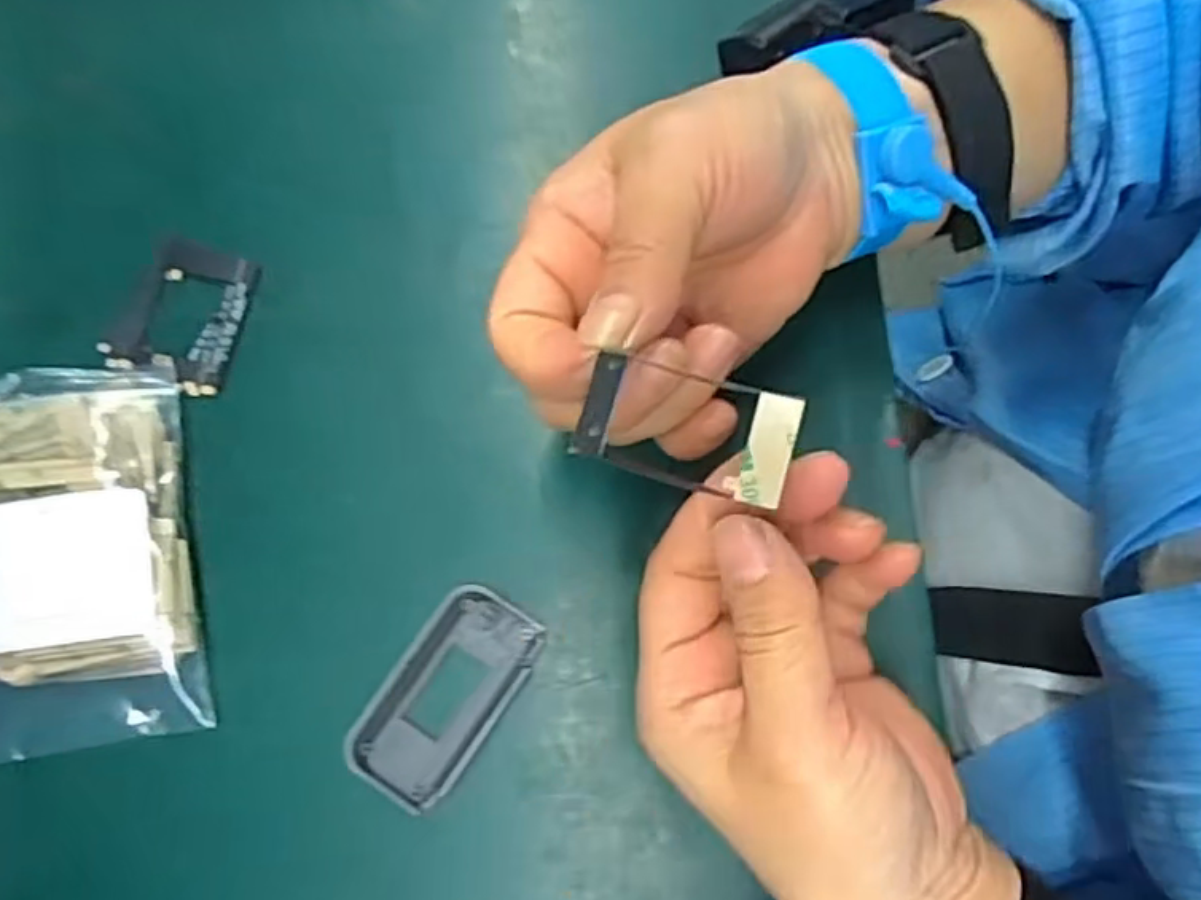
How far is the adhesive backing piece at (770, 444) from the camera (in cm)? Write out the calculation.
Endpoints: (780, 394), (747, 506)
Real size ~ 2.8 cm
Size in pixels = sqrt((780 - 747)**2 + (506 - 394)**2) = 117 px
Focal length ~ 890 px
Distance = focal length * real size / size in pixels = 890 * 2.8 / 117 = 21.3 cm
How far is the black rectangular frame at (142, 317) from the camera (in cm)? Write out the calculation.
Endpoints: (236, 256), (183, 395)
Real size ~ 5.6 cm
Size in pixels = sqrt((236 - 183)**2 + (395 - 256)**2) = 149 px
Distance = focal length * real size / size in pixels = 890 * 5.6 / 149 = 33.4 cm
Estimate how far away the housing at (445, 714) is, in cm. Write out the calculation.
Endpoints: (511, 603), (377, 790)
Real size ~ 8.0 cm
Size in pixels = sqrt((511 - 377)**2 + (790 - 603)**2) = 230 px
Distance = focal length * real size / size in pixels = 890 * 8.0 / 230 = 31.0 cm
